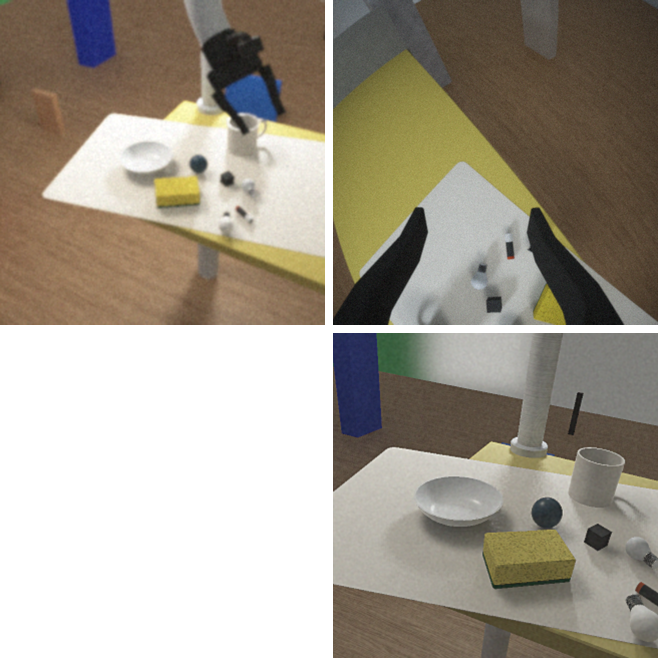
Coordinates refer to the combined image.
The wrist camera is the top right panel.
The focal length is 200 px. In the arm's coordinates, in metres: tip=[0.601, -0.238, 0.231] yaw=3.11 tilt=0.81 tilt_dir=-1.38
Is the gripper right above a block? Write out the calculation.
Block: at (494, 304)
Where the gripper would land if lowered straight down: (507, 231)
Gap right in the image ≈ -0.021 m
Gap up in the image ≈ -0.141 m
Image right, in the arm's axes = (cos(yaw), sin(yaw)) = (cos(3.11), sin(3.11)) = (-1.000, 0.032)
Image up, in the arm's axes = (-sin(yaw), cos(yaw)) = (-0.032, -1.000)
Move = gap right × image right + gap up × image up = -0.021 × (-1.000, 0.032) + (-0.141) × (-0.032, -1.000) = (0.026, 0.140) m
New position = tip + move = (0.601, -0.238) + (0.026, 0.140) = (0.627, -0.098) m
Length of the move = √(0.026² + 0.140²) = 0.142 m
Lined up (within 0.02 m)? 0.142 ≥ 0.02, so no
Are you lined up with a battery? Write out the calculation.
Battery: at (509, 246)
Where the gripper would land if lowered straight down: (507, 231)
Gap right in the image ≈ 0.006 m
Gap up in the image ≈ -0.028 m
Image right, in the arm's axes = (cos(yaw), sin(yaw)) = (cos(3.11), sin(3.11)) = (-1.000, 0.032)
Image up, in the arm's axes = (-sin(yaw), cos(yaw)) = (-0.032, -1.000)
Move = gap right × image right + gap up × image up = 0.006 × (-1.000, 0.032) + (-0.028) × (-0.032, -1.000) = (-0.005, 0.028) m
New position = tip + move = (0.601, -0.238) + (-0.005, 0.028) = (0.596, -0.210) m
Length of the move = √((-0.005)² + 0.028²) = 0.028 m
Lined up (within 0.02 m)? 0.028 ≥ 0.02, so no
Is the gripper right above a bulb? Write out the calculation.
Bulb: at (480, 277)
Where the gripper would land if lowered straight down: (507, 231)
Gap right in the image ≈ -0.046 m
Gap up in the image ≈ -0.086 m
Image right, in the arm's axes = (cos(yaw), sin(yaw)) = (cos(3.11), sin(3.11)) = (-1.000, 0.032)
Image up, in the arm's axes = (-sin(yaw), cos(yaw)) = (-0.032, -1.000)
Move = gap right × image right + gap up × image up = -0.046 × (-1.000, 0.032) + (-0.086) × (-0.032, -1.000) = (0.049, 0.085) m
New position = tip + move = (0.601, -0.238) + (0.049, 0.085) = (0.650, -0.153) m
Length of the move = √(0.049² + 0.085²) = 0.098 m
Lined up (within 0.02 m)? 0.098 ≥ 0.02, so no
